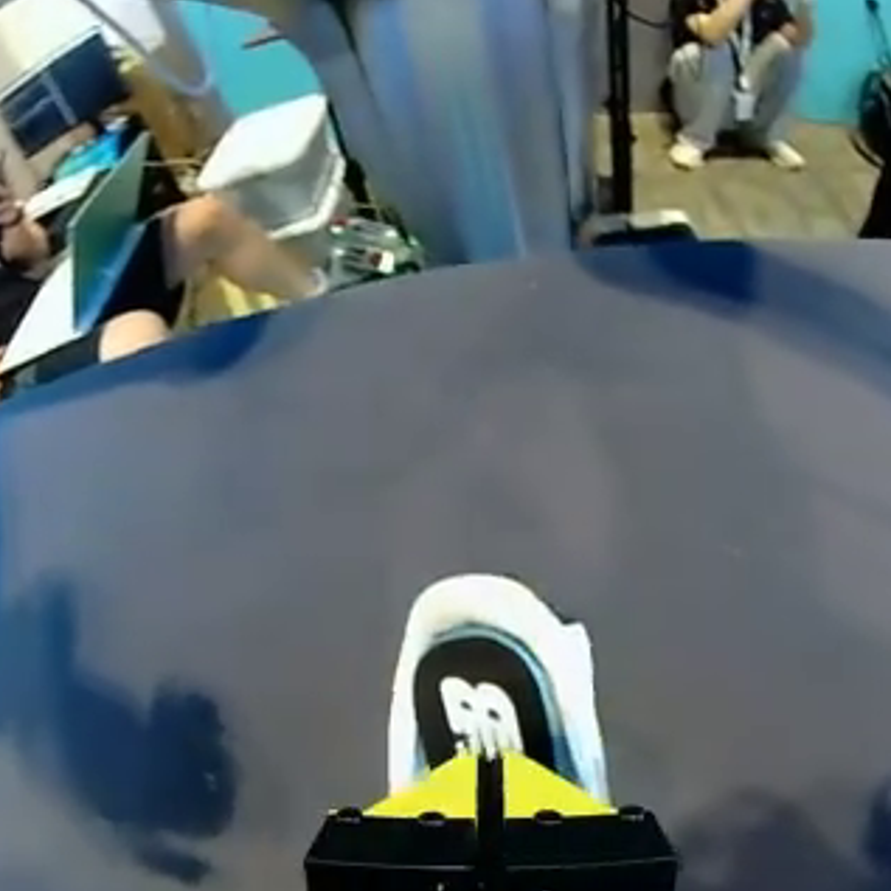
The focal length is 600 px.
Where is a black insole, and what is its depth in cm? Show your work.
Position in the image: (456, 667)
Opposite edges: (414, 701), (549, 701)
Apparent size = 549 - 414 = 135 px
Real size ≈ 5.8 cm
Depth = focal length × real size / apparent size = 600 × 5.8 / 135 = 25.8 cm
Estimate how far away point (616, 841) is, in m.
0.077
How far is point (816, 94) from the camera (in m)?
1.612
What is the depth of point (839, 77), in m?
1.510
